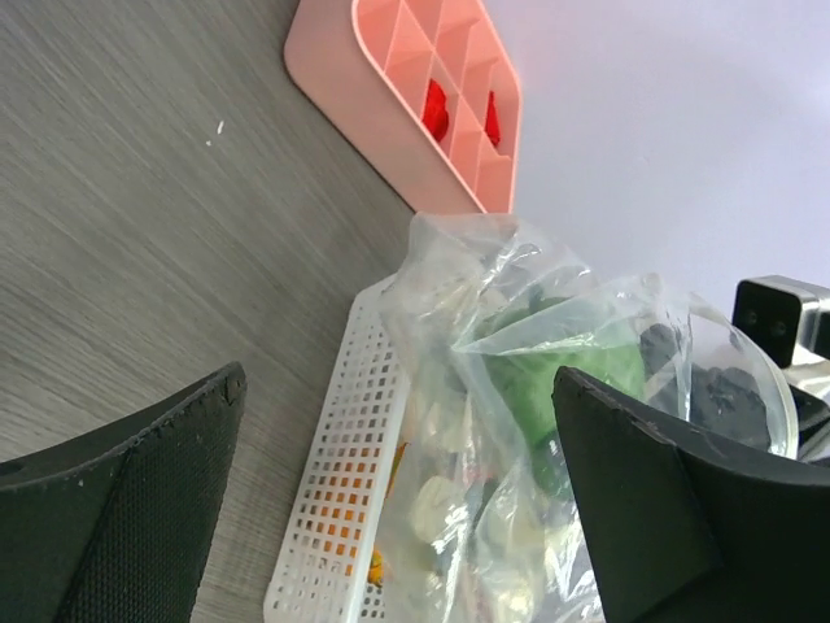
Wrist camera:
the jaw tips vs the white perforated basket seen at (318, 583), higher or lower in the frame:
Higher.
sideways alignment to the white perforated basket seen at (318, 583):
Left by 5.9 cm.
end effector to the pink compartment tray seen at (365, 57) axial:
30.2 cm.
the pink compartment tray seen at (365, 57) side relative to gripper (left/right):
Left.
